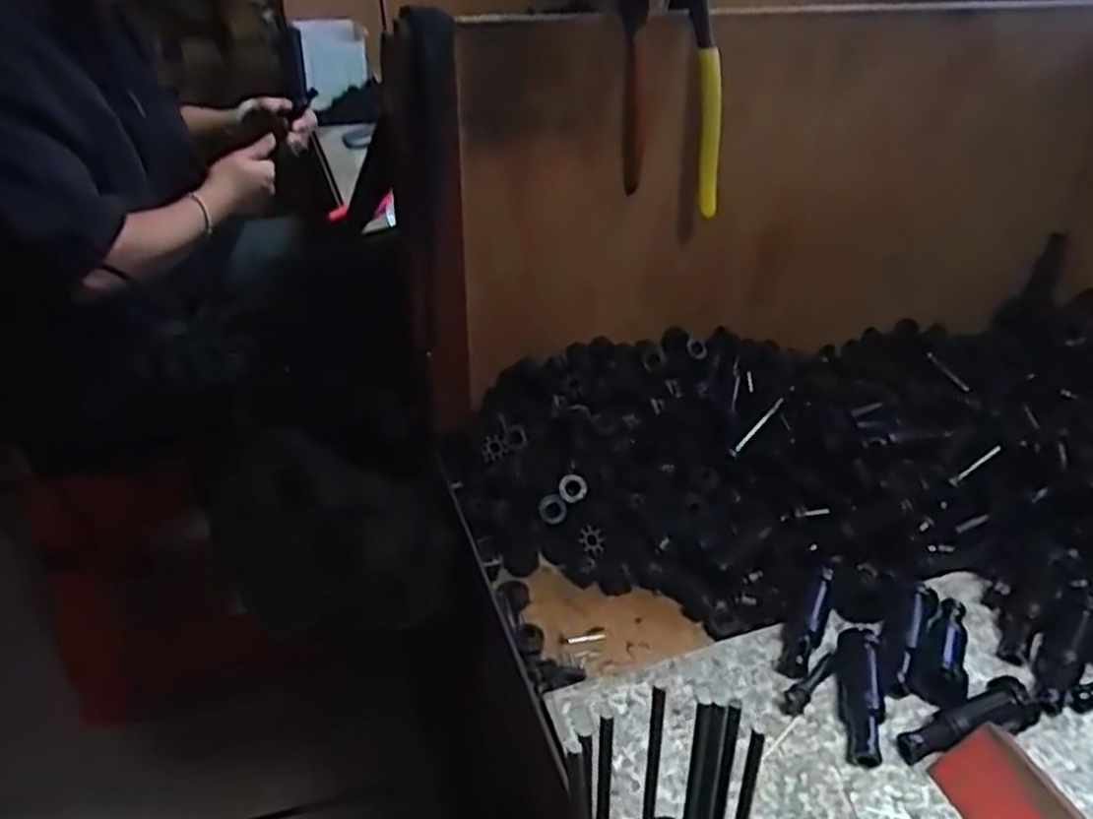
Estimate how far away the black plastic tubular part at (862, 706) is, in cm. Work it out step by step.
Edge pixels: (855, 628), (866, 768)
Physical size ≈ 6.8 cm
Size in pixels = √((866 - 855)² + (768 - 628)²) = 140 px
Focal length ≈ 780 px
Depth = focal length · physical size / size in pixels = 780 · 6.8 / 140 = 37.9 cm
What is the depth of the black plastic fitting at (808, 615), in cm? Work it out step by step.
Edge pixels: (829, 568), (786, 677)
Physical size ≈ 6.3 cm
Size in pixels = √((829 - 786)² + (677 - 568)²) = 117 px
Depth = focal length · physical size / size in pixels = 780 · 6.3 / 117 = 42.0 cm
